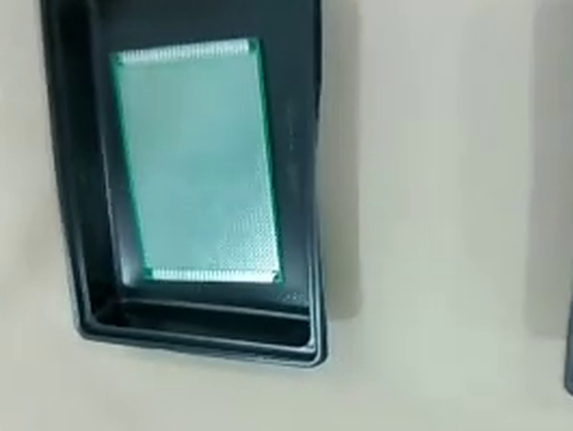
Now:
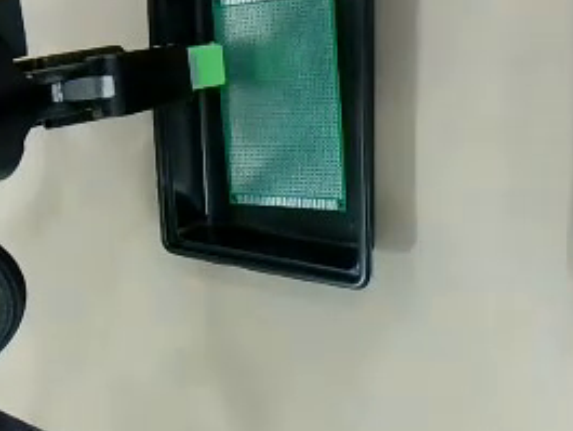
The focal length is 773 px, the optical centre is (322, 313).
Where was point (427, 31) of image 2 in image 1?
[370, 93]
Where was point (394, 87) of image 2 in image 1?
[334, 152]
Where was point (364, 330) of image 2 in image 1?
[307, 400]
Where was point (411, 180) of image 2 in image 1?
[356, 248]
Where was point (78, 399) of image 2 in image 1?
out of view
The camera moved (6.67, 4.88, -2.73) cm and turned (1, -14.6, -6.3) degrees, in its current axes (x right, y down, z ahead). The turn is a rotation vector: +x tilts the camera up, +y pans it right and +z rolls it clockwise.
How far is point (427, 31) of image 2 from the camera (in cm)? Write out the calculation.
In image 1: (370, 93)
Lens distortion: too large to triangulate
Depth by eye ≈ 34.9 cm
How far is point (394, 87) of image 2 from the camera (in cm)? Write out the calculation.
In image 1: (334, 152)
Lens distortion: too large to triangulate
Depth by eye ≈ 36.9 cm
